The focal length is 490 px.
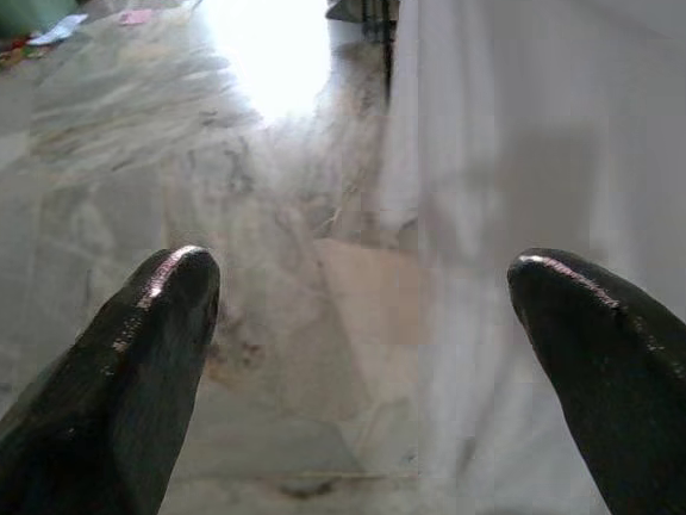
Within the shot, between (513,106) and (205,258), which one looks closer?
(205,258)

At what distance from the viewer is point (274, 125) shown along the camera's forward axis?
1.368 meters

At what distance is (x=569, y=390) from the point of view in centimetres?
8.4

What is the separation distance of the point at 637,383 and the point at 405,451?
2.575 ft

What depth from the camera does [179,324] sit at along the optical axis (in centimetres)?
7.9

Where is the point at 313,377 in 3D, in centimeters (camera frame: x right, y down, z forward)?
(-5.2, 21.4, 87.4)

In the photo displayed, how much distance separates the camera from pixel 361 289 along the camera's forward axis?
3.232ft

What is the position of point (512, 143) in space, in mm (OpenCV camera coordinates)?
(108, -73, 306)

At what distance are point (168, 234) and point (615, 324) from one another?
1140 millimetres

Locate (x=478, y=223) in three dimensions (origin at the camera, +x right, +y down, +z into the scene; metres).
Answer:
(0.102, -0.026, 0.363)

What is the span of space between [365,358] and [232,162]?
2.186 ft

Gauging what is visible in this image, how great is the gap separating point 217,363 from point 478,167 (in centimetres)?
70.3

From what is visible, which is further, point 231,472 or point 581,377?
point 231,472

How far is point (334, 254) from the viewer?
104.8 centimetres

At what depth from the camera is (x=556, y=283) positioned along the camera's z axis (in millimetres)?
88

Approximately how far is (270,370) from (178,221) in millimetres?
468

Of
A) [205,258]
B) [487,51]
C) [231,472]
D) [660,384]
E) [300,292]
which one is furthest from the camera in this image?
[300,292]

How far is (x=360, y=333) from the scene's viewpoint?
3.021ft

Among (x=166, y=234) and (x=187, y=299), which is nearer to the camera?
(x=187, y=299)

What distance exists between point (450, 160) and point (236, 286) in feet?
2.410

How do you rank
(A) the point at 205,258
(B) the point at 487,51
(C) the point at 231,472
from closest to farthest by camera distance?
(A) the point at 205,258 → (B) the point at 487,51 → (C) the point at 231,472

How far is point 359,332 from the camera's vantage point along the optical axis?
3.027 feet

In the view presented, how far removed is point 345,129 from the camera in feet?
4.381
